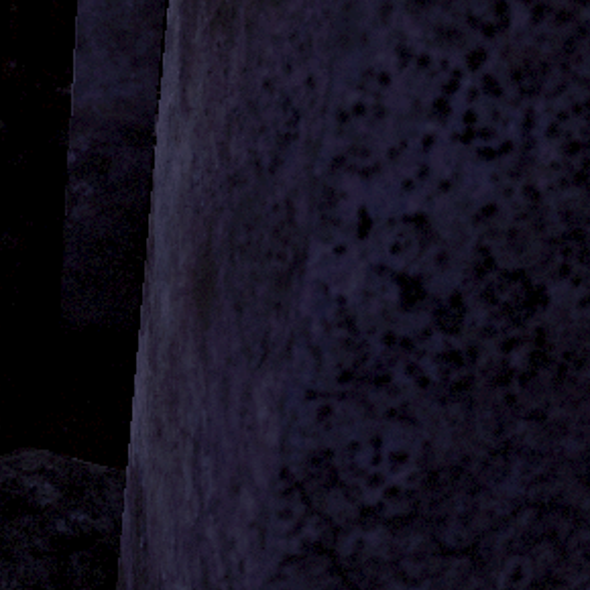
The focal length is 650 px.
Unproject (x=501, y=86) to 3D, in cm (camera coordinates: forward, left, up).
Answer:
(36, -12, 12)

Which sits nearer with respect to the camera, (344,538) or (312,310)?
(312,310)

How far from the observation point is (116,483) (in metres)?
3.69

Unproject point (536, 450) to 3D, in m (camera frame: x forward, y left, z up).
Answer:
(0.50, -0.18, -0.11)

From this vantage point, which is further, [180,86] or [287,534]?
[180,86]

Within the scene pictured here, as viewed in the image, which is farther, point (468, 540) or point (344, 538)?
point (468, 540)

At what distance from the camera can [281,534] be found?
44 centimetres

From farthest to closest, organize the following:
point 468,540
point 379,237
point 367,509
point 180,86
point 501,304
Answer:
1. point 180,86
2. point 468,540
3. point 367,509
4. point 501,304
5. point 379,237

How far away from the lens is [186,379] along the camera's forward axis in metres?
0.68

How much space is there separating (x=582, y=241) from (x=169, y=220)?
1.64 feet

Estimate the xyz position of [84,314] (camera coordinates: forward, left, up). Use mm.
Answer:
(5669, 1720, -117)

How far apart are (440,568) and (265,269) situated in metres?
0.26

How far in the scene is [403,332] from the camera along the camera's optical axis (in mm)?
412

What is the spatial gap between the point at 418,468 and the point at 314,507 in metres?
0.07

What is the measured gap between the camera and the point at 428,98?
0.35m

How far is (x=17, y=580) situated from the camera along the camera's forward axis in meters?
3.07

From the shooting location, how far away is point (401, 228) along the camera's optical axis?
14.9 inches

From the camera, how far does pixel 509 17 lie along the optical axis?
344 mm

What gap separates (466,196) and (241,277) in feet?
0.61

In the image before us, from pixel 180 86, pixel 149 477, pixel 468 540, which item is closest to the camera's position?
pixel 468 540

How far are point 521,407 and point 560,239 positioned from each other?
0.42ft

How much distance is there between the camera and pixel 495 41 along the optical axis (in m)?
0.35

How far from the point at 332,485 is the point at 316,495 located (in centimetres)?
1
